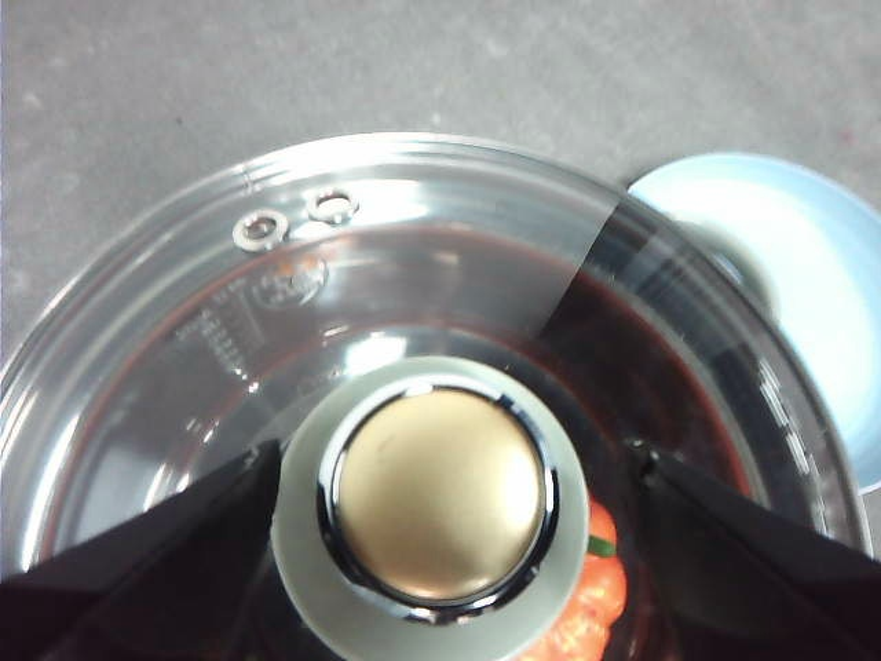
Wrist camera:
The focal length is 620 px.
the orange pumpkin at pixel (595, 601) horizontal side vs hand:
Right.
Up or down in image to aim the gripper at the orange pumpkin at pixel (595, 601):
Down.
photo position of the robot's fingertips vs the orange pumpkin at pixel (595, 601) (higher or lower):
Higher.
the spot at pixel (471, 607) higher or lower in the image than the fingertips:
Lower.
